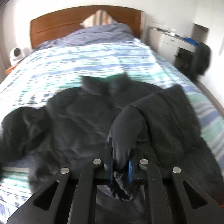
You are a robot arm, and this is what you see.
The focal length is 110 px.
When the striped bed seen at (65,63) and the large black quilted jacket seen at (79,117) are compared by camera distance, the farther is the striped bed.
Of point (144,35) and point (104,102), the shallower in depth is point (104,102).
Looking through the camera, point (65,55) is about 0.753 m away.
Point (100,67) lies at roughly 0.601 m from the camera.
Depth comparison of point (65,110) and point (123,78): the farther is point (123,78).
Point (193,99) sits 0.431 m from the camera.
